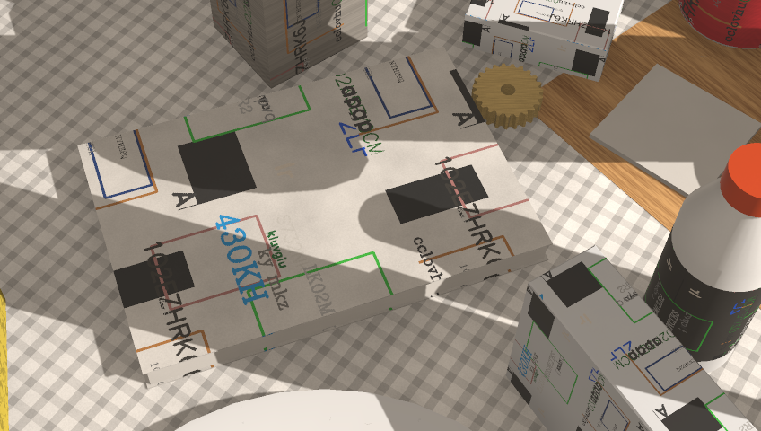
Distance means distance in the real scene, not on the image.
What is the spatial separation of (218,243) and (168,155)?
0.219 feet

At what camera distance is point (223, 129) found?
0.635 metres

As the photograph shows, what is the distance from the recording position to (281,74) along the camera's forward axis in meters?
0.671

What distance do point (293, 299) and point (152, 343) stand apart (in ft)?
0.243

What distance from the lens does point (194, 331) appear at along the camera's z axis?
561 millimetres

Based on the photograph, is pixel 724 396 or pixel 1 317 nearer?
pixel 724 396

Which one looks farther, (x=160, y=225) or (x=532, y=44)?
(x=532, y=44)

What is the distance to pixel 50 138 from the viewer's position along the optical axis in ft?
2.135

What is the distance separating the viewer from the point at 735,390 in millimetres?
566

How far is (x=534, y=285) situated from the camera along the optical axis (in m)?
0.491

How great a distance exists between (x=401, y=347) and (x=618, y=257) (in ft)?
0.433

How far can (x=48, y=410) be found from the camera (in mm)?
554

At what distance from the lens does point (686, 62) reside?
0.693 metres

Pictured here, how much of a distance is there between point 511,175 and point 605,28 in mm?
119

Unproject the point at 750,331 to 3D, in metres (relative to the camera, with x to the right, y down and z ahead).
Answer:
(0.194, 0.061, 0.586)

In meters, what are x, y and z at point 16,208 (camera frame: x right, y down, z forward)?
(-0.202, -0.004, 0.622)

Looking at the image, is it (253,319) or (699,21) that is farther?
(699,21)
